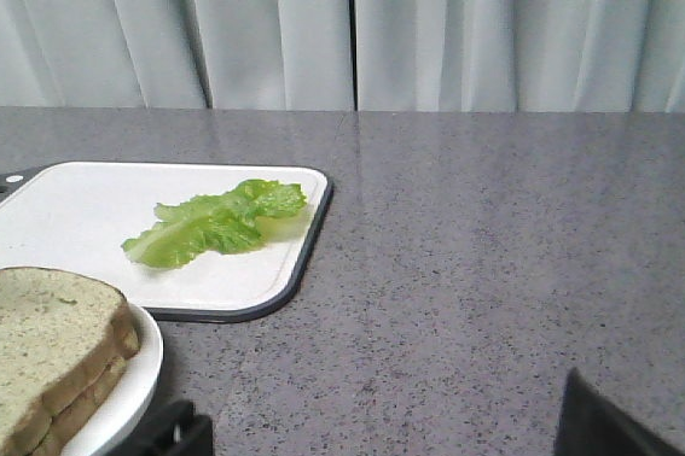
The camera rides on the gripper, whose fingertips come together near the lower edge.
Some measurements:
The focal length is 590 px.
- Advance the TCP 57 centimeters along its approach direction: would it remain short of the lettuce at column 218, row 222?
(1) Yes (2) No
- (2) No
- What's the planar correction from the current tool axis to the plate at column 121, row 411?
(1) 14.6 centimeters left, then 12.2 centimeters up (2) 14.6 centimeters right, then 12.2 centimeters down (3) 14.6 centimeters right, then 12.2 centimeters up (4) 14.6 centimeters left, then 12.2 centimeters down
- (4) 14.6 centimeters left, then 12.2 centimeters down
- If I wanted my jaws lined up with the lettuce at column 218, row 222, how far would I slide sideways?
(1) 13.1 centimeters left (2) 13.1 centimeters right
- (1) 13.1 centimeters left
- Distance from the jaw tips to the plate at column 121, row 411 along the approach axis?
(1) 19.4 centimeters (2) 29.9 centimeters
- (1) 19.4 centimeters
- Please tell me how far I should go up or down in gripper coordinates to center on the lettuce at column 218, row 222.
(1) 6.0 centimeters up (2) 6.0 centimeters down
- (2) 6.0 centimeters down
